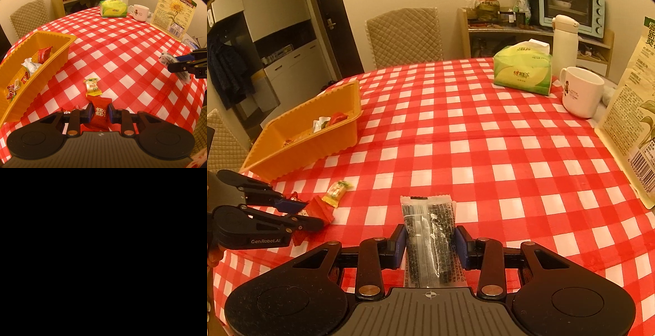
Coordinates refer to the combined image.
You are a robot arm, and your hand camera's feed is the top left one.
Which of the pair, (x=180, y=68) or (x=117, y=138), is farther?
(x=180, y=68)

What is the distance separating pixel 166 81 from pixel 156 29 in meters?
0.327

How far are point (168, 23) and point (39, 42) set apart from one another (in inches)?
22.50

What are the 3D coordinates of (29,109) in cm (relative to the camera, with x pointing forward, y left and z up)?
(17.4, 17.0, -6.5)

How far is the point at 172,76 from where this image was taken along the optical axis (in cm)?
21.6

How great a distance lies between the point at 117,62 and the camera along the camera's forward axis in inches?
9.63

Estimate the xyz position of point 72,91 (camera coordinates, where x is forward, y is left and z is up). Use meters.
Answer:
(0.202, 0.063, -0.021)

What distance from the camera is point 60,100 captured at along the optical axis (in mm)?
190

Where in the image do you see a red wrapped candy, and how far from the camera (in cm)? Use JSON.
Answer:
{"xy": [99, 113], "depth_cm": 14.7}

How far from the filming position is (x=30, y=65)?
0.217m

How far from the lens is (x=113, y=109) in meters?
0.122

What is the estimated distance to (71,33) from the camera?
1.109ft

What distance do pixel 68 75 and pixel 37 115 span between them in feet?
0.398

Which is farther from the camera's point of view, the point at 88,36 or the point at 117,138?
the point at 88,36

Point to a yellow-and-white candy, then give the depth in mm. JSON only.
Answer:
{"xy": [92, 87], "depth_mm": 195}

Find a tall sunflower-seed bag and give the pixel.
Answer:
(173, 19)

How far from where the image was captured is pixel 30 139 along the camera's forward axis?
4.3cm

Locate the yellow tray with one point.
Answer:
(57, 57)

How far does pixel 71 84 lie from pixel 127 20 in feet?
1.363

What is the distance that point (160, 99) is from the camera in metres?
0.183

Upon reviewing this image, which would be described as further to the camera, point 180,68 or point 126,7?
point 126,7
